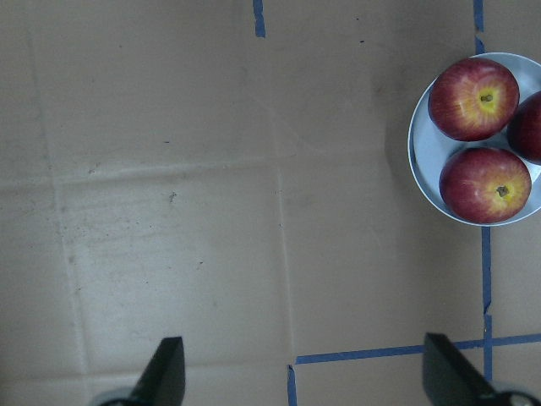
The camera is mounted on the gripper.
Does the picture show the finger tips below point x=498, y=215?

yes

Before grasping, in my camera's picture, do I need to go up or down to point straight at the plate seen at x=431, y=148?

up

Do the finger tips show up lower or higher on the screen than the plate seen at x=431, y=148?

lower

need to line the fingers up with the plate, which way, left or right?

right

